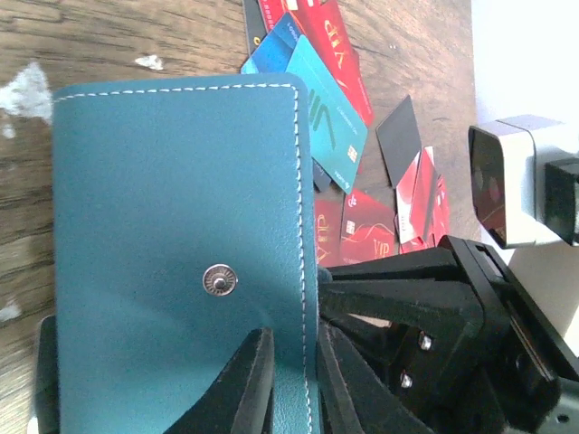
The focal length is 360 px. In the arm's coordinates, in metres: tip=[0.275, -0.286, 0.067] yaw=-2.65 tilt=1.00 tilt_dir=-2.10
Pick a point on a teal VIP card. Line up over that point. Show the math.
Teal VIP card: at (338, 131)
Going straight down, the gripper lands at: (295, 349)
Error right in the picture ≈ 0.115 m
Error up in the picture ≈ 0.093 m
Picture right, in the arm's axes = (cos(yaw), sin(yaw)) = (cos(-2.65), sin(-2.65)) = (-0.882, -0.472)
Picture up, in the arm's axes = (-sin(yaw), cos(yaw)) = (0.472, -0.882)
Move = error right × picture right + error up × picture up = 0.115 × (-0.882, -0.472) + 0.093 × (0.472, -0.882) = (-0.058, -0.136) m
New position = tip + move = (0.275, -0.286) + (-0.058, -0.136) = (0.217, -0.422) m
Length of the move = √((-0.058)² + (-0.136)²) = 0.148 m
Lined up to begin with (within 0.02 m)? 0.148 ≥ 0.02, so no
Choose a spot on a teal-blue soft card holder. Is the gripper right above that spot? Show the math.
Teal-blue soft card holder: at (182, 175)
Going straight down, the gripper lands at: (295, 349)
Error right in the picture ≈ -0.022 m
Error up in the picture ≈ 0.046 m
Picture right, in the arm's axes = (cos(yaw), sin(yaw)) = (cos(-2.65), sin(-2.65)) = (-0.882, -0.472)
Picture up, in the arm's axes = (-sin(yaw), cos(yaw)) = (0.472, -0.882)
Move = error right × picture right + error up × picture up = -0.022 × (-0.882, -0.472) + 0.046 × (0.472, -0.882) = (0.041, -0.030) m
New position = tip + move = (0.275, -0.286) + (0.041, -0.030) = (0.316, -0.316) m
Length of the move = √(0.041² + (-0.030)²) = 0.051 m
Lined up (within 0.02 m)? 0.051 ≥ 0.02, so no
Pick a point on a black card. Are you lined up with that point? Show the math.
Black card: at (399, 136)
Going straight down, the gripper lands at: (295, 349)
Error right in the picture ≈ 0.223 m
Error up in the picture ≈ 0.112 m
Picture right, in the arm's axes = (cos(yaw), sin(yaw)) = (cos(-2.65), sin(-2.65)) = (-0.882, -0.472)
Picture up, in the arm's axes = (-sin(yaw), cos(yaw)) = (0.472, -0.882)
Move = error right × picture right + error up × picture up = 0.223 × (-0.882, -0.472) + 0.112 × (0.472, -0.882) = (-0.144, -0.204) m
New position = tip + move = (0.275, -0.286) + (-0.144, -0.204) = (0.131, -0.490) m
Length of the move = √((-0.144)² + (-0.204)²) = 0.250 m
Lined up (within 0.02 m)? 0.250 ≥ 0.02, so no
